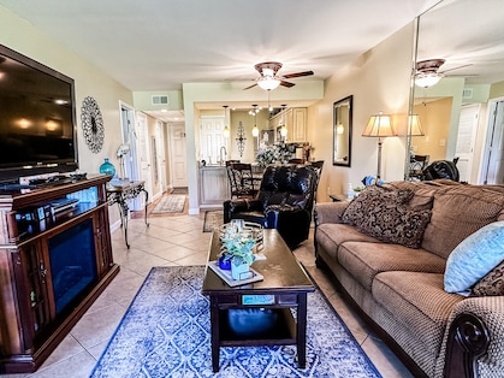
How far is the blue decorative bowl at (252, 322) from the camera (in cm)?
207.8
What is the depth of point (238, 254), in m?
1.851
